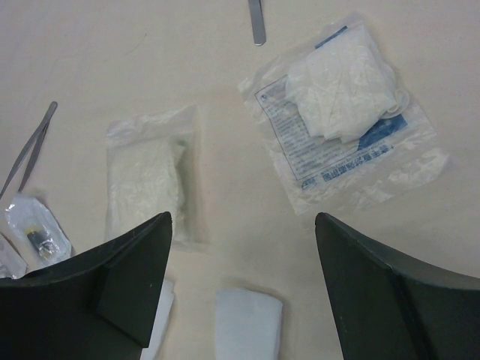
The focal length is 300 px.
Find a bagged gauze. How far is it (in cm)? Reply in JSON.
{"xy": [340, 86], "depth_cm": 19.8}
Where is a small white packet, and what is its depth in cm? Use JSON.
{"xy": [31, 220], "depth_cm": 33.3}
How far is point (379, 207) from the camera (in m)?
0.191
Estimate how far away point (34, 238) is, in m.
0.326
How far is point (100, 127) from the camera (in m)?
0.303
